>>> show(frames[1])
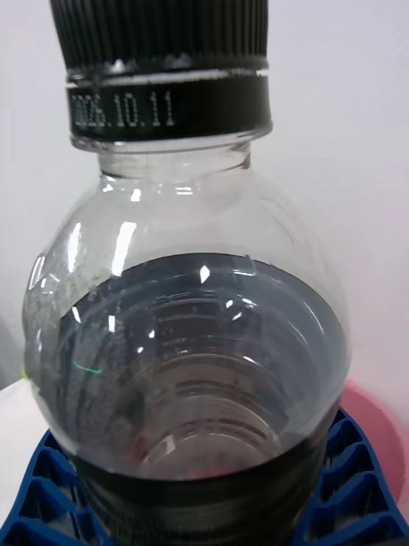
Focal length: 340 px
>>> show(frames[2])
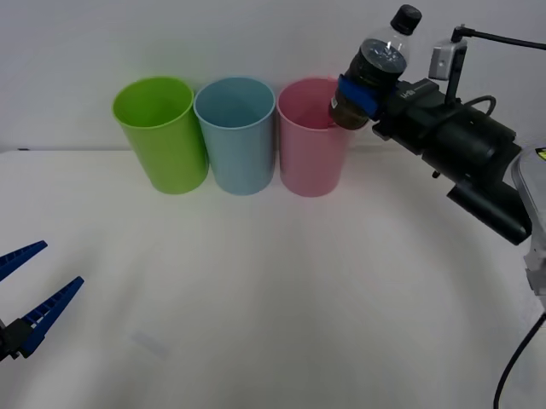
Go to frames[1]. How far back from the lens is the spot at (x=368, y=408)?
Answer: about 26.0 cm
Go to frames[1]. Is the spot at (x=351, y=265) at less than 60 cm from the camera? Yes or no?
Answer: yes
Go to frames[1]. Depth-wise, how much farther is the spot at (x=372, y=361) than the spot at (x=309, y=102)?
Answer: about 4.0 cm
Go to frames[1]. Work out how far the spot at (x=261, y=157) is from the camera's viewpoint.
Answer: about 26.7 cm
